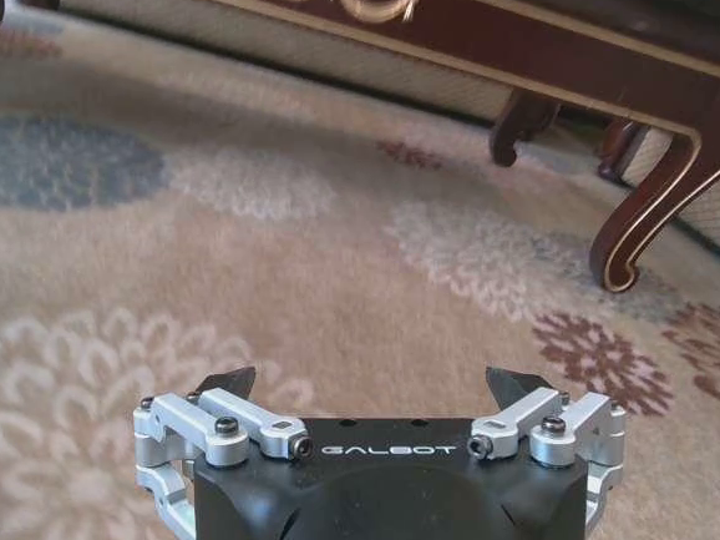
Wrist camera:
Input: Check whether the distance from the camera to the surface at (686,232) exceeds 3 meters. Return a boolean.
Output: false
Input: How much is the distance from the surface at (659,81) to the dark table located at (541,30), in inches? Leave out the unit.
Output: 8.0
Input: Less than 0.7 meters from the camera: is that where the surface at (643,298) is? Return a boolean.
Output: false
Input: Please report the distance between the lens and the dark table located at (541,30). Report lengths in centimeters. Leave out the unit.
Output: 67.1
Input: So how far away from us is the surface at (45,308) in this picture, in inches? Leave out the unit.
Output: 19.9
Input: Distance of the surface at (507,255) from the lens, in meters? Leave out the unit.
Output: 0.954
